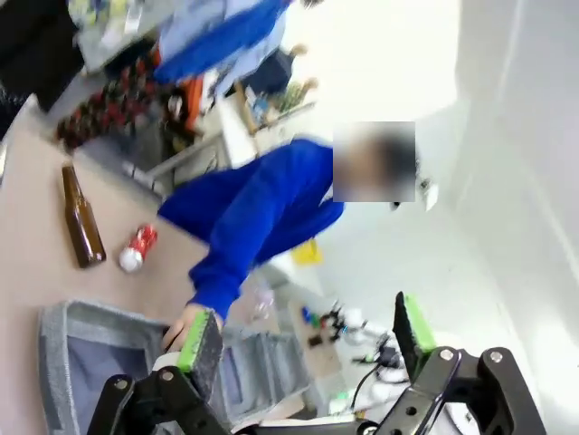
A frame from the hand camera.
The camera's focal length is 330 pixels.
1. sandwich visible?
no
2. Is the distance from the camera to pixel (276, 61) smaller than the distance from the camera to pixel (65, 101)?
no
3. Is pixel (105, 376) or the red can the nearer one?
It looks like pixel (105, 376) is nearer.
